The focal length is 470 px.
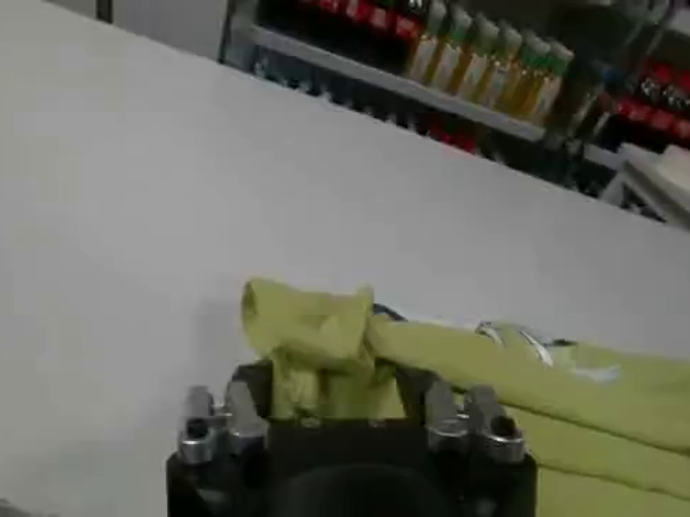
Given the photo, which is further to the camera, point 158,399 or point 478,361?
point 478,361

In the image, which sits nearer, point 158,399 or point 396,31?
point 158,399

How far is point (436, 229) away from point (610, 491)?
252 millimetres

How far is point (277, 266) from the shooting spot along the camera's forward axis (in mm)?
317

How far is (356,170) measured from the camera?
488mm

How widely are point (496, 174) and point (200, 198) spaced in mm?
424

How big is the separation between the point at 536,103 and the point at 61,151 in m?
1.28

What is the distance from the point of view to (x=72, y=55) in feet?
1.64

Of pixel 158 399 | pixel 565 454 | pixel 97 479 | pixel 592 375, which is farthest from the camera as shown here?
pixel 592 375

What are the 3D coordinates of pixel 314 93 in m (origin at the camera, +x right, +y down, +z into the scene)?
(-0.097, -0.502, 1.412)

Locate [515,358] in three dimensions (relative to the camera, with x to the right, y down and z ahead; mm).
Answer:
(99, 59, 280)

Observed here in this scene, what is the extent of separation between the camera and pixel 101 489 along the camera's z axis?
0.17 m

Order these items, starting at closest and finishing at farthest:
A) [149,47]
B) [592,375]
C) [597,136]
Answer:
[592,375], [149,47], [597,136]

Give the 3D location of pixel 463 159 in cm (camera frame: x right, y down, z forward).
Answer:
(15.7, -13.3, 63.9)

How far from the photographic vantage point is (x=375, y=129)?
61.4 centimetres

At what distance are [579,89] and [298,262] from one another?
1213 millimetres

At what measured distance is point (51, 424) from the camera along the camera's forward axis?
7.09 inches

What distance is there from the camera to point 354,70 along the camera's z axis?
1.27 meters

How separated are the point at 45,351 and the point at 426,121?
144.2cm

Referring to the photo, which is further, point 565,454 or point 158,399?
point 565,454

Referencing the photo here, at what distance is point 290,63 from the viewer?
149.1cm

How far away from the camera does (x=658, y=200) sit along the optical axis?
1.06 metres

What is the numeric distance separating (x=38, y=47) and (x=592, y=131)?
1253 millimetres
